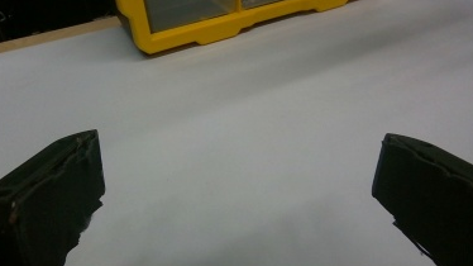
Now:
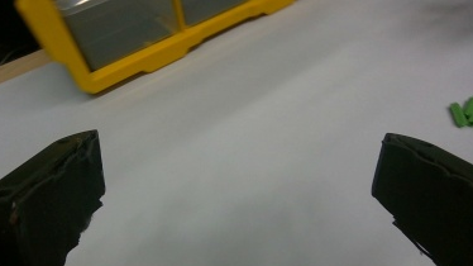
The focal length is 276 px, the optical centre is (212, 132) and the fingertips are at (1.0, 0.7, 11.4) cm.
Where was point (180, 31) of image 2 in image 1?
[236, 10]
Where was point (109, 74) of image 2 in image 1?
[167, 37]
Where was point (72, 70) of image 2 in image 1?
[135, 27]
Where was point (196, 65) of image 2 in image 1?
[245, 46]
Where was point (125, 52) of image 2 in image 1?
[184, 21]
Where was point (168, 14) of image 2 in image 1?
out of view
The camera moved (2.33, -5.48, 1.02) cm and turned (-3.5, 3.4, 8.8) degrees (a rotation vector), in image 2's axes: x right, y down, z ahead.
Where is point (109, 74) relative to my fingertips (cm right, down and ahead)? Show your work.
In image 1: (167, 37)
Lens distortion: small
Corrected for the turn = (167, 37) rotated by (3.5, -3.4, -8.8) degrees = (133, 26)
Disparity in y = 26 − 74 = -48 px
Pixels from centre = 26 − 132 = -106 px
Depth = (focal length × move down − pixels from centre × move ahead) ÷ disparity = (276 × (-5.48) − (-106) × 1.02) ÷ (-48) = (-1512.48 − (-108.12)) ÷ (-48) = -1404.36 ÷ (-48) = 29.3 cm
Right of the camera = (x − centre x) × depth ÷ focal length = (109 − 212) × 29.3 ÷ 276 = -10.9 cm
Down from the camera = (y − centre y) × depth ÷ focal length = (74 − 132) × 29.3 ÷ 276 = -6.2 cm
From the fingertips = (right, down, depth) − fingertips = (-10.9, -6.2, 29.3) − (1.0, 0.7, 11.4) = (-11.9, -6.9, 17.9) cm
Would the fingertips close on that exact spot? no
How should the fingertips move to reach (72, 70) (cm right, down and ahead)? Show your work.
In image 1: (135, 27)
Lens distortion: small
Corrected for the turn = (135, 27) rotated by (3.5, -3.4, -8.8) degrees = (98, 20)
Disparity in y = 20 − 70 = -50 px
Pixels from centre = 20 − 132 = -112 px
Depth = (focal length × move down − pixels from centre × move ahead) ÷ disparity = (276 × (-5.48) − (-112) × 1.02) ÷ (-50) = (-1512.48 − (-114.24)) ÷ (-50) = -1398.24 ÷ (-50) = 28.0 cm
Right of the camera = (x − centre x) × depth ÷ focal length = (72 − 212) × 28.0 ÷ 276 = -14.2 cm
Down from the camera = (y − centre y) × depth ÷ focal length = (70 − 132) × 28.0 ÷ 276 = -6.3 cm
From the fingertips = (right, down, depth) − fingertips = (-14.2, -6.3, 28.0) − (1.0, 0.7, 11.4) = (-15.2, -7.0, 16.6) cm
Would the fingertips close on that exact spot? no
